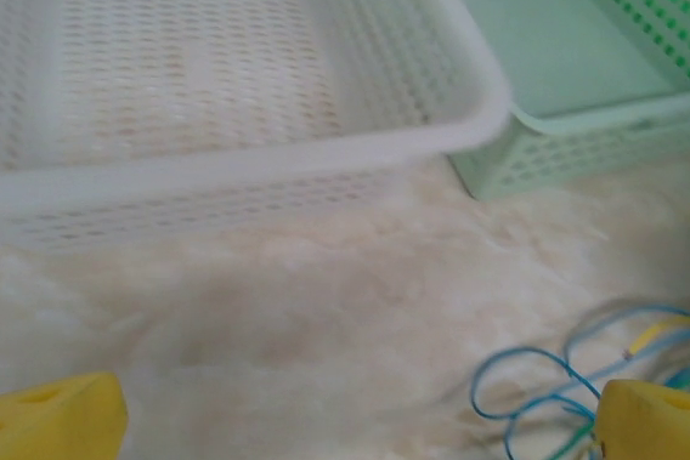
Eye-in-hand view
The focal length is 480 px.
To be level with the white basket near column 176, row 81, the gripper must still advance 256 mm.
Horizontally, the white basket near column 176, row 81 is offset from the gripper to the left.
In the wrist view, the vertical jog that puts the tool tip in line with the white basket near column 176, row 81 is 19 mm up.
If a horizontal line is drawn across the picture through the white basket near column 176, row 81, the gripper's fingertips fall below it.
